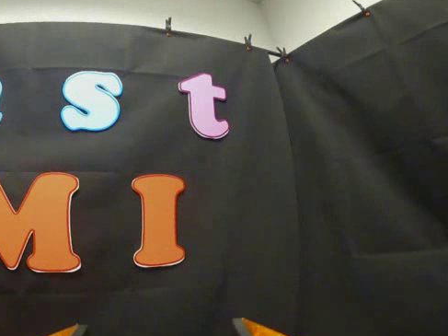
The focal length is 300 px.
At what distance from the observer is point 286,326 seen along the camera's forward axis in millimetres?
1024

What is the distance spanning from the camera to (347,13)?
4.835 feet

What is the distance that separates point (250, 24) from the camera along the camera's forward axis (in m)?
2.156

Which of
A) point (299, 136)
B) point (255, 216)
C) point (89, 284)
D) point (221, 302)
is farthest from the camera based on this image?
point (299, 136)

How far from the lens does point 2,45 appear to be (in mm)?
772

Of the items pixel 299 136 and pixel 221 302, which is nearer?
pixel 221 302

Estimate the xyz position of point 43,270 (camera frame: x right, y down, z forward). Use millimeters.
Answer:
(-493, 322, 662)

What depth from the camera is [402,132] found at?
2.963 ft

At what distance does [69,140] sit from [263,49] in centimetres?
107.6

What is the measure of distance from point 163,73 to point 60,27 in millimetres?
475

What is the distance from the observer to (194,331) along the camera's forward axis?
83.8 centimetres

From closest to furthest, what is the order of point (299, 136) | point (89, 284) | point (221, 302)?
point (89, 284)
point (221, 302)
point (299, 136)

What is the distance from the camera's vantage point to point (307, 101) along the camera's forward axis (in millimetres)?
1235

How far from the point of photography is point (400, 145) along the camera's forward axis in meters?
0.907

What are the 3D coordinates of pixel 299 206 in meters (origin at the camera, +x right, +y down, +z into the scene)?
(0.308, 0.169, 1.161)

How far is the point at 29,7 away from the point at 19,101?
48.50 inches

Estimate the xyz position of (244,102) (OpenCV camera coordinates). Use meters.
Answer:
(0.091, -0.306, 1.192)

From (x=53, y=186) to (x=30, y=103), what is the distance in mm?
333

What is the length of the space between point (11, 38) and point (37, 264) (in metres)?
0.945

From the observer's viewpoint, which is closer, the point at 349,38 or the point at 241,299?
the point at 241,299

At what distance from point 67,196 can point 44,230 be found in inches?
5.24

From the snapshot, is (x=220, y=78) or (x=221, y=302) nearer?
(x=221, y=302)

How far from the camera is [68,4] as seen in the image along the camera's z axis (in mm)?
1455
